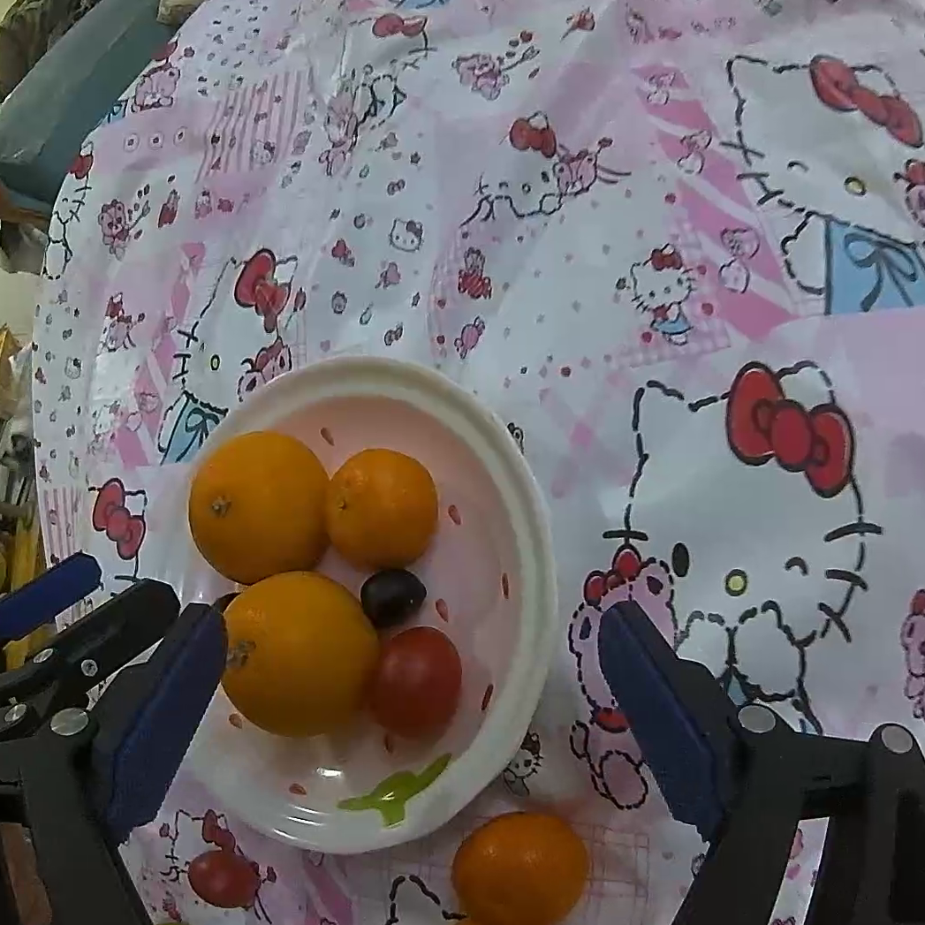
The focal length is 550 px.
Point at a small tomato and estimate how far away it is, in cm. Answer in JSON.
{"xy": [223, 880], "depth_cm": 18.6}
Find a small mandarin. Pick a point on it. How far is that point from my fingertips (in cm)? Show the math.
Where the fingertips would meet: at (416, 616), depth: about 12.9 cm
Small mandarin: at (382, 509), depth: about 18.7 cm
Forward = object depth - fingertip depth = 18.7 - 12.9 = 5.8 cm
Right of the fingertips: about -1.1 cm
Down from the fingertips: about -2.1 cm
Straight-line distance = sqrt(forward^2 + right^2 + down^2) = sqrt(5.8^2 + (-1.1)^2 + (-2.1)^2) = 6.3 cm
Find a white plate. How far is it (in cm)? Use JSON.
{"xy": [523, 496], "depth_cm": 16.9}
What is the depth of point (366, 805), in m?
0.169
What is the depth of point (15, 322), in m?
1.908
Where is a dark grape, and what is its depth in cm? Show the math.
Pixel: (392, 597)
Edges: (366, 614), (418, 579)
Apparent size = sqrt((418 - 366)^2 + (614 - 579)^2) = 63 px
Physical size: about 2.3 cm
Depth = focal length * physical size / apparent size = 550 * 2.3 / 63 = 20.1 cm
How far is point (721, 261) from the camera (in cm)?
15.6
